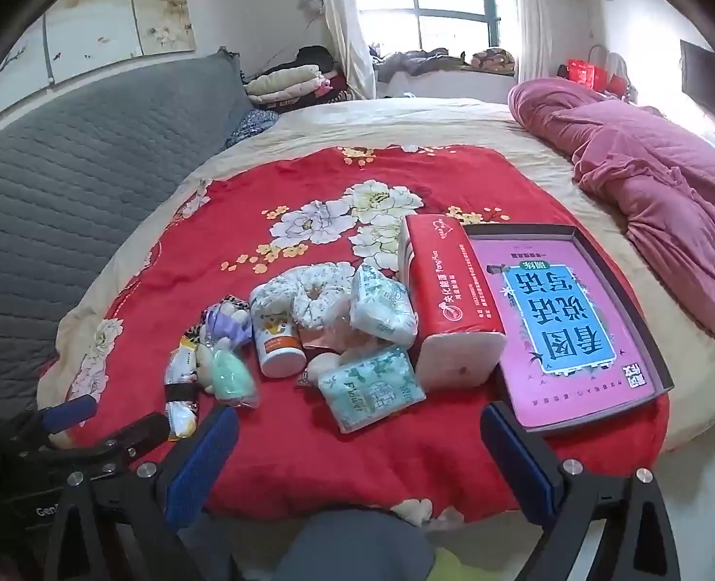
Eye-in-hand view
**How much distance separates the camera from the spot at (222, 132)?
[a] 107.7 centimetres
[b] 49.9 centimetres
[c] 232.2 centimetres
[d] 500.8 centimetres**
[a] 107.7 centimetres

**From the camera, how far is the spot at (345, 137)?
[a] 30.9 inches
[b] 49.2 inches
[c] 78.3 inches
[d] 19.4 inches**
[a] 30.9 inches

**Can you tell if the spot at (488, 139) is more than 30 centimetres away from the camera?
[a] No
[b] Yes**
[b] Yes

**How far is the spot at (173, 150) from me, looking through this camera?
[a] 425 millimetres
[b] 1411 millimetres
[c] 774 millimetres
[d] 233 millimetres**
[c] 774 millimetres

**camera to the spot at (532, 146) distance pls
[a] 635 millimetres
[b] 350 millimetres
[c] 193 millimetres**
[a] 635 millimetres

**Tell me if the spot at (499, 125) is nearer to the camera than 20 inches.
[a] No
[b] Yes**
[a] No

